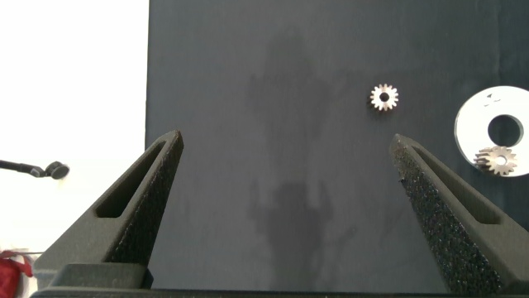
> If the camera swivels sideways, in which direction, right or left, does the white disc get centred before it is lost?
right
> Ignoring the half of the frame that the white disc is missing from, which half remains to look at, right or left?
right
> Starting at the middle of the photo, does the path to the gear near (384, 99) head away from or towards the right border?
towards
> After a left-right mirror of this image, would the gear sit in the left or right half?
left
